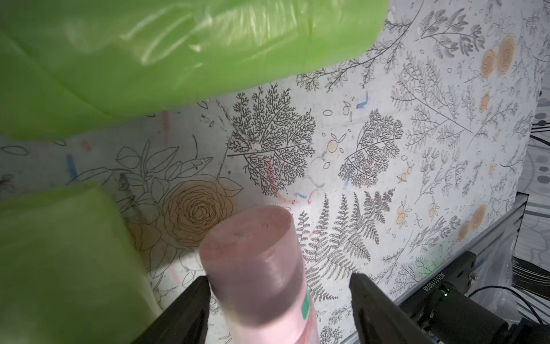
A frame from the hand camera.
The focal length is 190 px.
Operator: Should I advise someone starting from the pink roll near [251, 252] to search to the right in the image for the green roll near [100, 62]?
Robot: no
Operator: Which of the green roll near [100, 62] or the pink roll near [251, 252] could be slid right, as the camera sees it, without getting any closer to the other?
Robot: the pink roll
